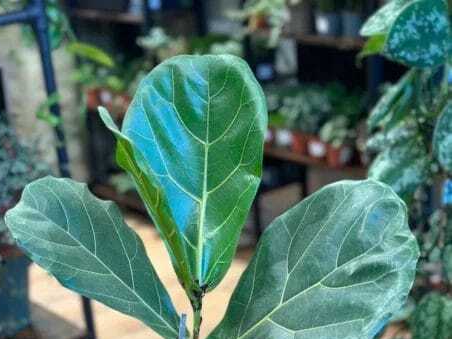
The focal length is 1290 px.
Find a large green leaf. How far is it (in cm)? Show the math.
Location: (202, 153)
Endpoints: (192, 57), (212, 287)
Size in the image = √((212 - 192)² + (287 - 57)²) = 231 px
Real size ≈ 25.8 cm
Depth = focal length · real size / size in the image = 1290 · 25.8 / 231 = 144.1 cm
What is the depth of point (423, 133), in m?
2.03
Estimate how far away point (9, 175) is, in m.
2.57
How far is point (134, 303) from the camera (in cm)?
146.5
